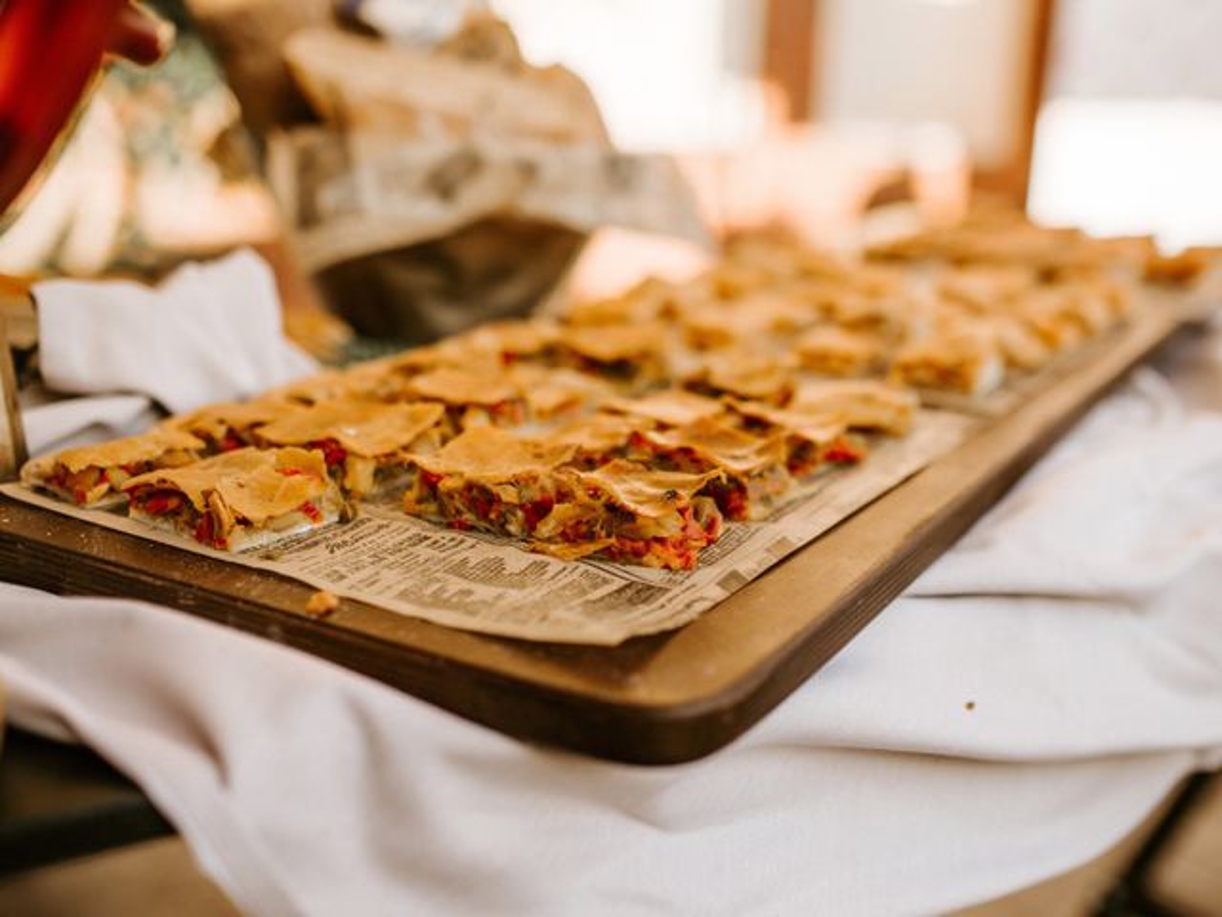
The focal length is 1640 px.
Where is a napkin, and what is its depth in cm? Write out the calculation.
Location: (168, 335)
Endpoints: (39, 337), (308, 356)
Size in the image = √((308 − 39)² + (356 − 337)²) = 270 px
Actual size ≈ 12.0 cm
Distance = focal length × actual size ÷ size in the image = 1640 × 12.0 ÷ 270 = 72.9 cm
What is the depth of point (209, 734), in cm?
49.3
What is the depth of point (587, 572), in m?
0.56
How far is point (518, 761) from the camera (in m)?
0.50
